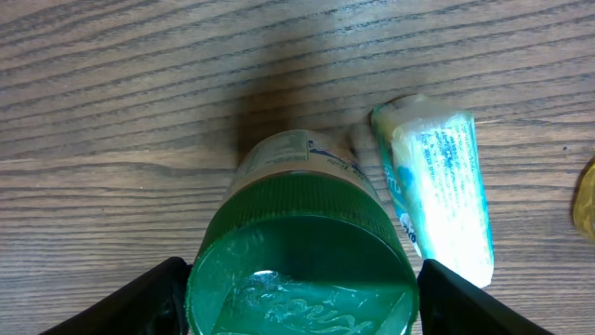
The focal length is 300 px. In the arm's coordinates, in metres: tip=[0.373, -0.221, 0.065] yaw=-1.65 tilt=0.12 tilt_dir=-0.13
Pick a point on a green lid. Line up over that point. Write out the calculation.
Green lid: pixel (302, 271)
Where the gripper would land: (295, 275)
Offset right in the picture ≈ 0.002 m
Offset up in the picture ≈ 0.013 m
Picture right, in the arm's axes = (cos(yaw), sin(yaw)) = (cos(-1.65), sin(-1.65)) = (-0.079, -0.997)
Picture up, in the arm's axes = (-sin(yaw), cos(yaw)) = (0.997, -0.079)
Move = offset right * picture right + offset up * picture up = 0.002 * (-0.079, -0.997) + 0.013 * (0.997, -0.079) = (0.013, -0.003) m
Goal = tip + move = (0.373, -0.221) + (0.013, -0.003) = (0.386, -0.224) m
Length of the move = sqrt(0.013^2 + (-0.003)^2) = 0.013 m
Lined up before moving (within 0.02 m)? 0.013 < 0.02, so yes
